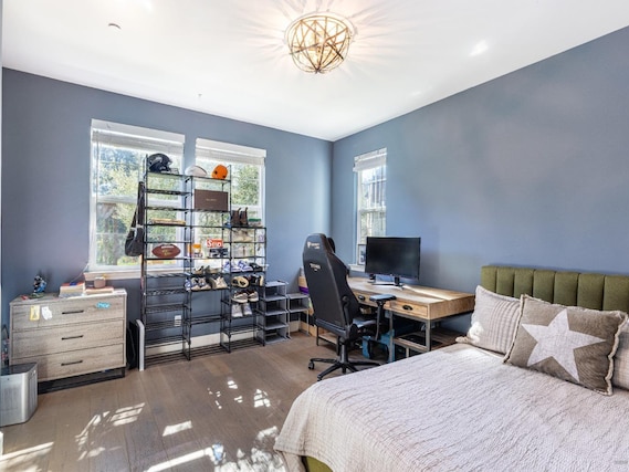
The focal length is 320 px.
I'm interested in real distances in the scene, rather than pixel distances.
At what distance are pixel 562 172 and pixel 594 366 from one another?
57.8 inches

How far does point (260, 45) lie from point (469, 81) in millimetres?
1894

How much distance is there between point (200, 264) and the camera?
3645 mm

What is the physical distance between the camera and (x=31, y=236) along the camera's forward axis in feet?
8.99

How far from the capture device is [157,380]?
2.73 meters

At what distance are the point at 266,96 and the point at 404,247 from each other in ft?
6.91

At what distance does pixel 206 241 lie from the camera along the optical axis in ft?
11.9

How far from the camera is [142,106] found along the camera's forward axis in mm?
3263

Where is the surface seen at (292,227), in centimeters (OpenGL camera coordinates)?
(-31, 12, -437)

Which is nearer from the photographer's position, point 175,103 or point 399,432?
point 399,432

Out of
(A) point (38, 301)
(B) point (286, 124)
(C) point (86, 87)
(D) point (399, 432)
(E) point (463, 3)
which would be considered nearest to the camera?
(D) point (399, 432)

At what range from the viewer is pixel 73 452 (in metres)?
1.80

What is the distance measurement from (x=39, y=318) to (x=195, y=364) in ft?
4.45

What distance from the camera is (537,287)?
2.52 meters

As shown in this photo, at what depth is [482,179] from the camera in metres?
3.02

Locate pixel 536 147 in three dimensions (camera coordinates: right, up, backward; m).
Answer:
(1.77, 0.71, -2.65)

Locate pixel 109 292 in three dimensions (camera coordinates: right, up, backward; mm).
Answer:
(-1838, -505, -2783)

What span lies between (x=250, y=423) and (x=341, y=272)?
4.12ft

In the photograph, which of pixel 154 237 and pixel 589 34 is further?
pixel 154 237

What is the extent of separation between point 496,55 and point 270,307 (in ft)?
11.0

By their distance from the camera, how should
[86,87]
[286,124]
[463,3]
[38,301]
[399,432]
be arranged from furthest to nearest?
[286,124], [86,87], [38,301], [463,3], [399,432]

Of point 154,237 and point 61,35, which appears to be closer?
point 61,35

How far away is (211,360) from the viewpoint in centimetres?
321
